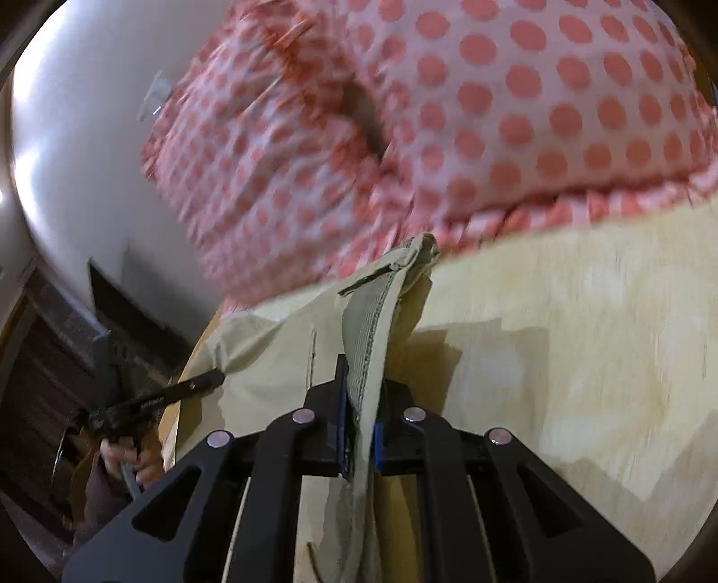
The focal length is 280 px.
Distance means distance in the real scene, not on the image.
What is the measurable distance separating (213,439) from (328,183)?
34.0 cm

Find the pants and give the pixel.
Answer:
[269, 359]

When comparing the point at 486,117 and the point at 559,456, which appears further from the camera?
the point at 486,117

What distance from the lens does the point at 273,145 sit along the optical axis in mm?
328

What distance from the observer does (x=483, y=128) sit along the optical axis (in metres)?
0.203

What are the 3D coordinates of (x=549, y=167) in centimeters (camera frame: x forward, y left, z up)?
(18.7, -17.6, 11.4)

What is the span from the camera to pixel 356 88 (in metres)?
0.328

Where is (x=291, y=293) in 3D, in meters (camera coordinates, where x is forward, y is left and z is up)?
(0.444, 0.105, -0.001)

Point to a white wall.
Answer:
[81, 148]

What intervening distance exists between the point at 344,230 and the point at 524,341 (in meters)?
0.270

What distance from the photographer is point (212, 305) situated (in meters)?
0.973

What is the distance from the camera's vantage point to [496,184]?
0.232 metres

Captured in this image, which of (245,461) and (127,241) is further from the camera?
(127,241)

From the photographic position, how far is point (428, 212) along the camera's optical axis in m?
0.295

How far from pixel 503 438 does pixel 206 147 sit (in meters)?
0.503

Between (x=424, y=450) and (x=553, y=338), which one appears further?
(x=553, y=338)

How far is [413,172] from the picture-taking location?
11.48 inches

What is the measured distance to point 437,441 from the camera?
6.6 centimetres

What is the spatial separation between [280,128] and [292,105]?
0.120 feet
